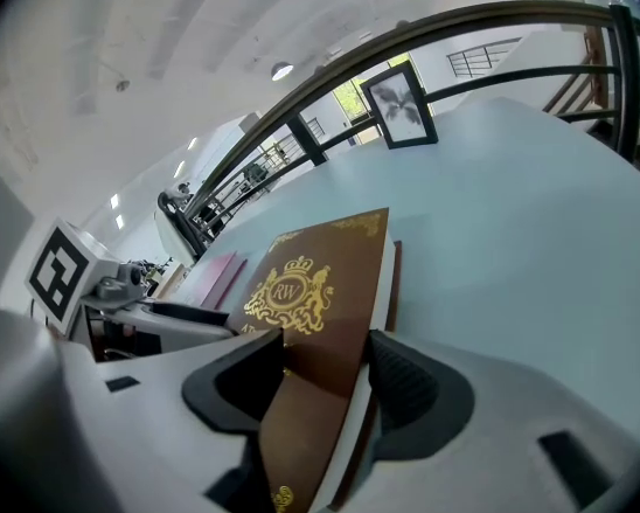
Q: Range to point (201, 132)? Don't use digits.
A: two thousand nine hundred seventy-nine millimetres
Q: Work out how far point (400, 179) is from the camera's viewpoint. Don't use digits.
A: two hundred forty-three millimetres
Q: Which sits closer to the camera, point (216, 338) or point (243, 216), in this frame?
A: point (216, 338)
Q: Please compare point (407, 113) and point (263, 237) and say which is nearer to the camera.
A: point (407, 113)
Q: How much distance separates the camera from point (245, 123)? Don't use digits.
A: four thousand three hundred ninety-four millimetres
